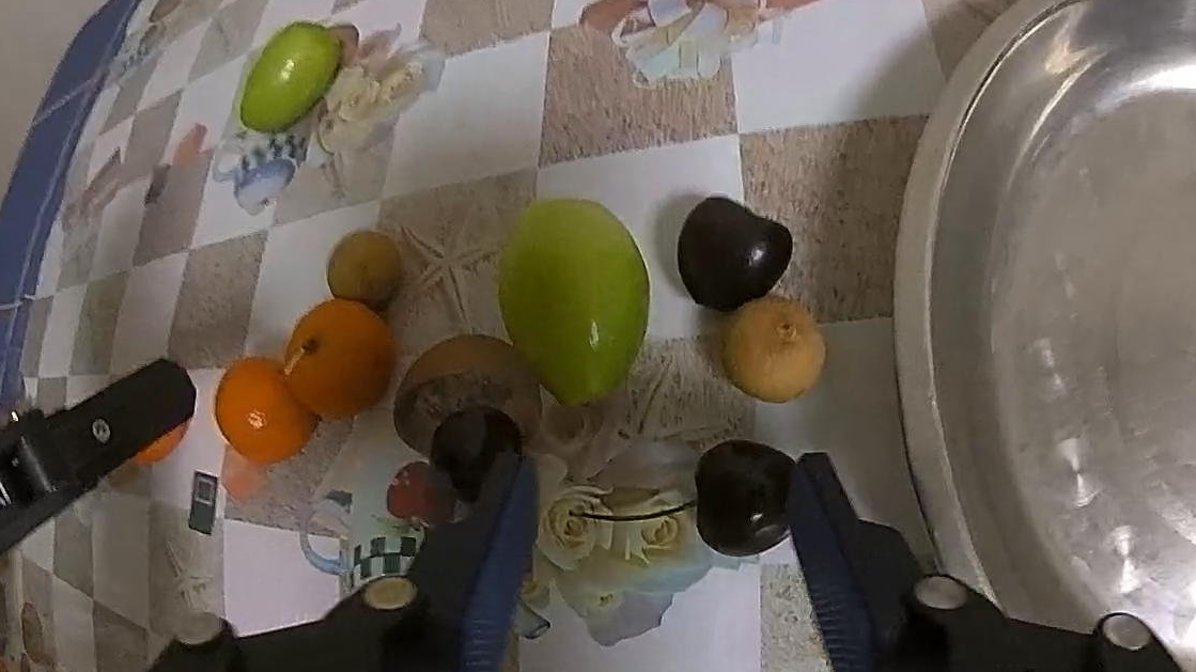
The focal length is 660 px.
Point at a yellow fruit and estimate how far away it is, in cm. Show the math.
Position in the image: (773, 350)
Edges: (751, 301), (792, 401)
Size in pixels = √((792 − 751)² + (401 − 301)²) = 108 px
Actual size ≈ 2.5 cm
Distance from the camera = focal length × actual size ÷ size in pixels = 660 × 2.5 ÷ 108 = 15.3 cm
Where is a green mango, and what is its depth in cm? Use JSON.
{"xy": [575, 313], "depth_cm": 15.3}
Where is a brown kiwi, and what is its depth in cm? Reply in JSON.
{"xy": [465, 388], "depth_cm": 19.3}
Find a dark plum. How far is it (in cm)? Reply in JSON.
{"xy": [743, 495], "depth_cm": 14.3}
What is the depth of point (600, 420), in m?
0.178
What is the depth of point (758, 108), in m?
0.195
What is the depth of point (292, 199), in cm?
24.7
